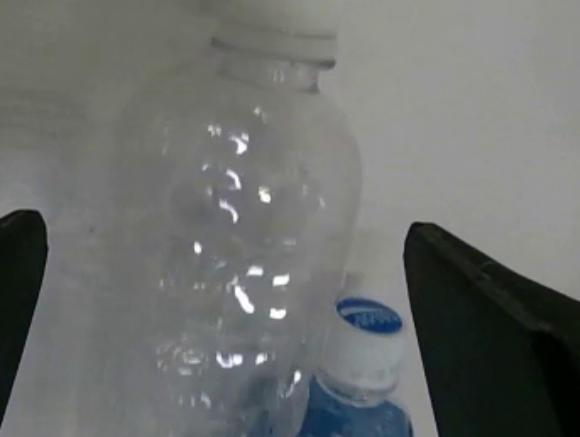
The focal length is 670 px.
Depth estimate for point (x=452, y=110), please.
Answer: About 27.8 centimetres
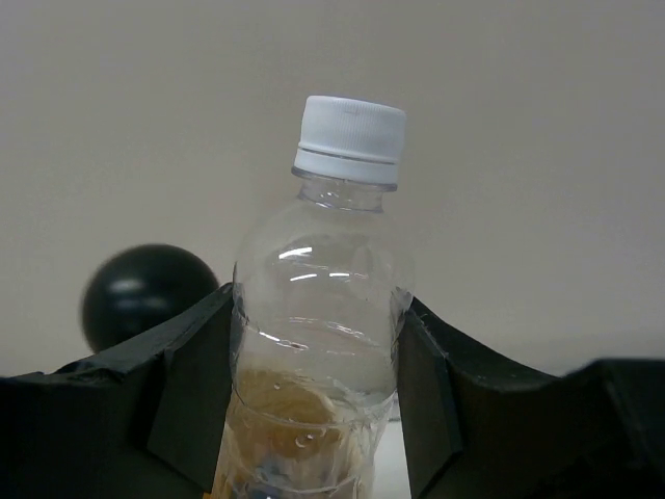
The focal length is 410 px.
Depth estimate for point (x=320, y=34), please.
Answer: About 31.7 centimetres
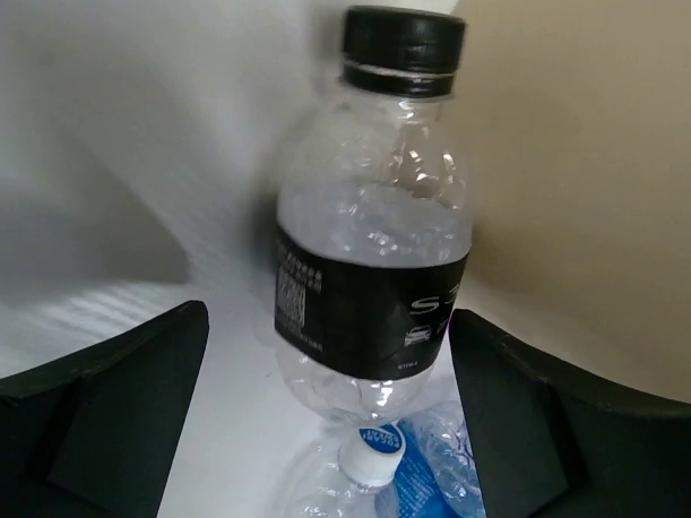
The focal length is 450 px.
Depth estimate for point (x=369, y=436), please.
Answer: About 22.7 centimetres
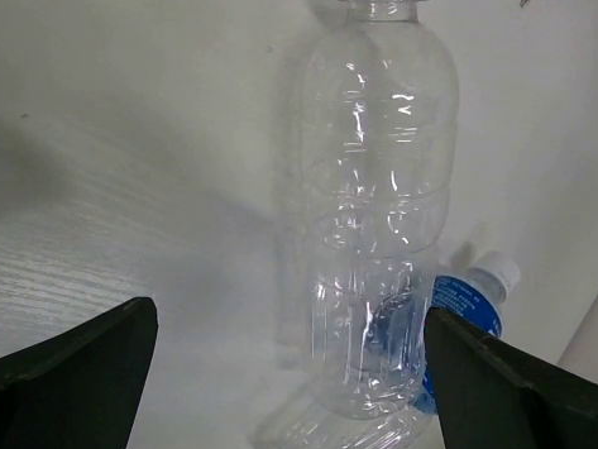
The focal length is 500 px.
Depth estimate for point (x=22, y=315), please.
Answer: About 17.0 centimetres
